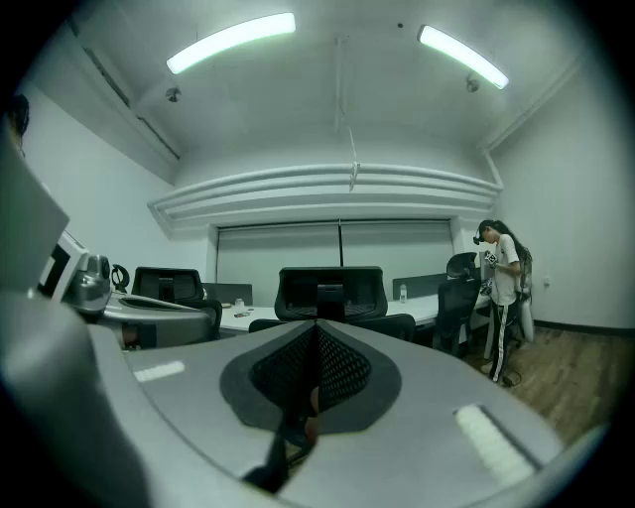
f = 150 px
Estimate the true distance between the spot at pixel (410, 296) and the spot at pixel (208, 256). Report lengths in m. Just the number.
2.56

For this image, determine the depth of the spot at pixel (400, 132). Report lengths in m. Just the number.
1.75

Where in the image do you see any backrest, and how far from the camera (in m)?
(330, 294), 0.33 metres

